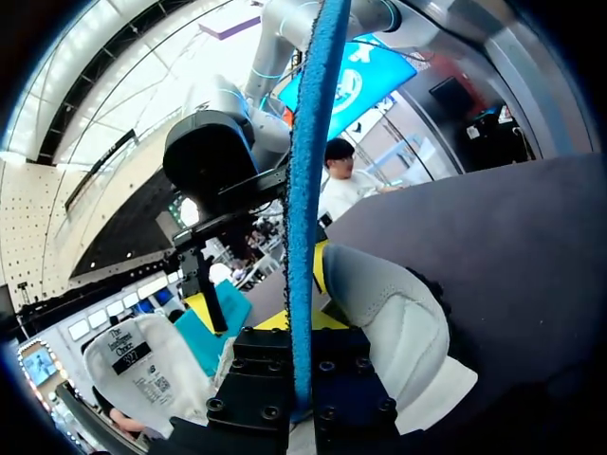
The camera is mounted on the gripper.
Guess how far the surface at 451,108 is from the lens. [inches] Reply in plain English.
The depth is 44.8 inches.
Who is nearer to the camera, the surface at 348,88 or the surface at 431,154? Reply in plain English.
Going with the surface at 348,88.
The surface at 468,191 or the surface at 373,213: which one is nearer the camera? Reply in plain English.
The surface at 468,191 is nearer.
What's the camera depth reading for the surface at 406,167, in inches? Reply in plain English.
Approximately 100.8 inches.
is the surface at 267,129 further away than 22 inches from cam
No
